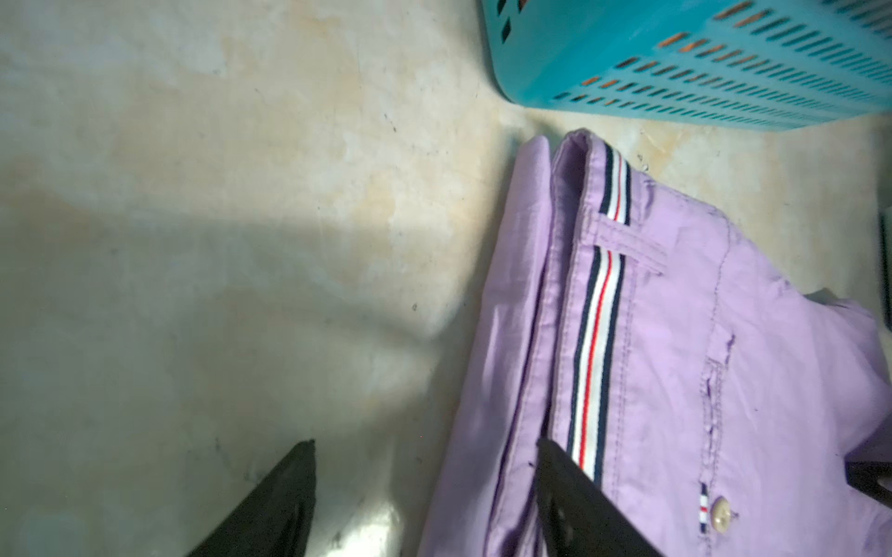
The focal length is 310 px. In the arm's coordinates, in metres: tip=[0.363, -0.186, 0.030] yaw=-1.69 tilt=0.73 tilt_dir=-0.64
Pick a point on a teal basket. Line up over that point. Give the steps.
Teal basket: at (772, 64)
Where the gripper would land: (416, 435)
Gap right in the image ≈ 0.129 m
Gap up in the image ≈ 0.134 m
Image right, in the arm's axes = (cos(yaw), sin(yaw)) = (cos(-1.69), sin(-1.69)) = (-0.119, -0.993)
Image up, in the arm's axes = (-sin(yaw), cos(yaw)) = (0.993, -0.119)
Move = gap right × image right + gap up × image up = 0.129 × (-0.119, -0.993) + 0.134 × (0.993, -0.119) = (0.118, -0.144) m
New position = tip + move = (0.363, -0.186) + (0.118, -0.144) = (0.481, -0.330) m
Distance to move = √(0.118² + (-0.144)²) = 0.186 m
Lined up before moving (within 0.02 m)? 0.186 ≥ 0.02, so no
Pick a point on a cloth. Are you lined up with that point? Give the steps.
Cloth: at (707, 387)
Where the gripper would land: (416, 435)
Gap right in the image ≈ 0.152 m
Gap up in the image ≈ 0.007 m
Image right, in the arm's axes = (cos(yaw), sin(yaw)) = (cos(-1.69), sin(-1.69)) = (-0.119, -0.993)
Image up, in the arm's axes = (-sin(yaw), cos(yaw)) = (0.993, -0.119)
Move = gap right × image right + gap up × image up = 0.152 × (-0.119, -0.993) + 0.007 × (0.993, -0.119) = (-0.011, -0.152) m
New position = tip + move = (0.363, -0.186) + (-0.011, -0.152) = (0.352, -0.338) m
Distance to move = √((-0.011)² + (-0.152)²) = 0.152 m
Lined up (within 0.02 m)? 0.152 ≥ 0.02, so no
